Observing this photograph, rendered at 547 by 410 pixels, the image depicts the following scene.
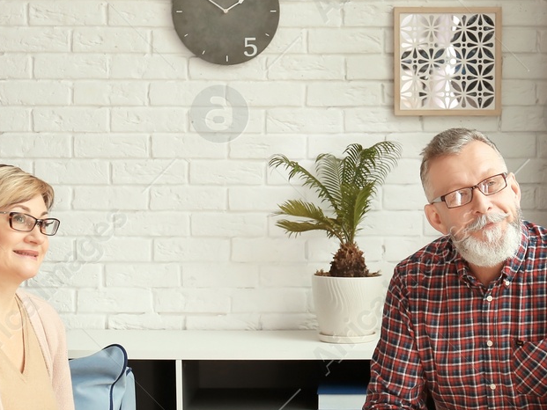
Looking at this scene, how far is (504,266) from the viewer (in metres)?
2.17

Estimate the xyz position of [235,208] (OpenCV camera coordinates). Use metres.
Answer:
(-0.11, 0.01, 3.25)

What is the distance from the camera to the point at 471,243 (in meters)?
2.15

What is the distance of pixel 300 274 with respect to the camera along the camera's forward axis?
10.6ft

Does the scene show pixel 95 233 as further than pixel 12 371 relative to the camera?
Yes

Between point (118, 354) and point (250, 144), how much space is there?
97 centimetres

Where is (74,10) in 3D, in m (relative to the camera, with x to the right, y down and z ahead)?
(-0.59, -0.58, 3.31)

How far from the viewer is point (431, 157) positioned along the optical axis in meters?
2.22

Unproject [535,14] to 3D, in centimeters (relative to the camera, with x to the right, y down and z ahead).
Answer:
(79, -58, 315)

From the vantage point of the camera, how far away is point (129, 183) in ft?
10.8

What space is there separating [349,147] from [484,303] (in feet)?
3.43

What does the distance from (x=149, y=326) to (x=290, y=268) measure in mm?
479

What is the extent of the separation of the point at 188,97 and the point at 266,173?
13.0 inches

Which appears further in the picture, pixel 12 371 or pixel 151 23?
pixel 151 23

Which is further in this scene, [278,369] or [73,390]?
[278,369]

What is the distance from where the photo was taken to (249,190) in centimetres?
324

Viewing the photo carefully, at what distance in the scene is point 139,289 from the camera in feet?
10.8

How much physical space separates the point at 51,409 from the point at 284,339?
0.96m

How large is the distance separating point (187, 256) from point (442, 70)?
969 mm

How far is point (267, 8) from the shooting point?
3.22 metres

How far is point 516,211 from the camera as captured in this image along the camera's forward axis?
7.16 feet
